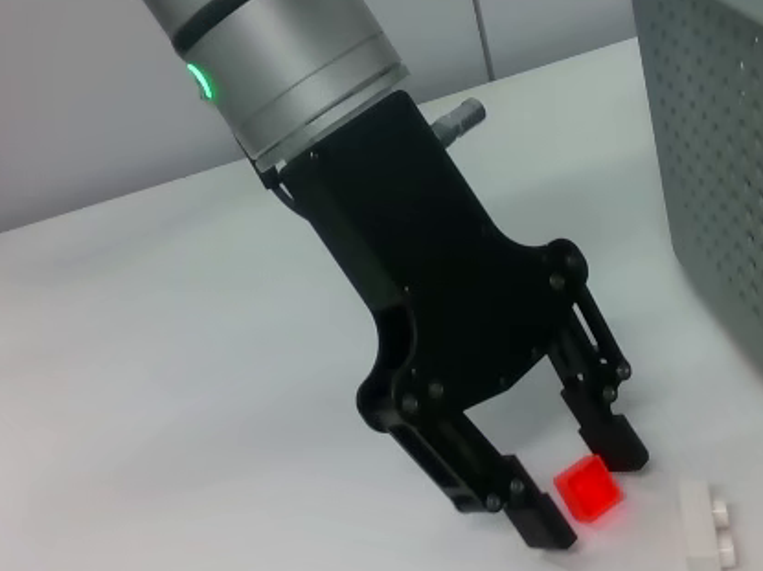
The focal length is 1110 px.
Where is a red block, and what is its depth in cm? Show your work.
Location: (585, 489)
Endpoints: (564, 506), (610, 475)
Size in pixels = sqrt((610 - 564)^2 + (506 - 475)^2) = 55 px
Real size ≈ 1.8 cm
Distance = focal length * real size / size in pixels = 1110 * 1.8 / 55 = 36.3 cm
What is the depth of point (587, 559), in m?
0.358
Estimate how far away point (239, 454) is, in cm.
44.2
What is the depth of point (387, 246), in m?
0.315
